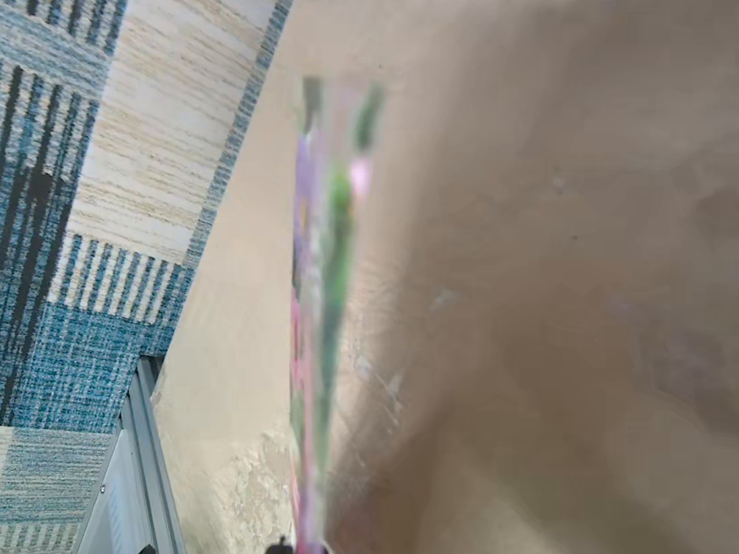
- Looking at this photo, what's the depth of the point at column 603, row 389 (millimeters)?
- Roughly 131 millimetres
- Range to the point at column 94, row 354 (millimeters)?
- Roughly 428 millimetres
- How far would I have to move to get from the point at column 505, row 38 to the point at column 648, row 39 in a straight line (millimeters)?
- Roughly 52 millimetres
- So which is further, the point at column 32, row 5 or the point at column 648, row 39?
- The point at column 32, row 5
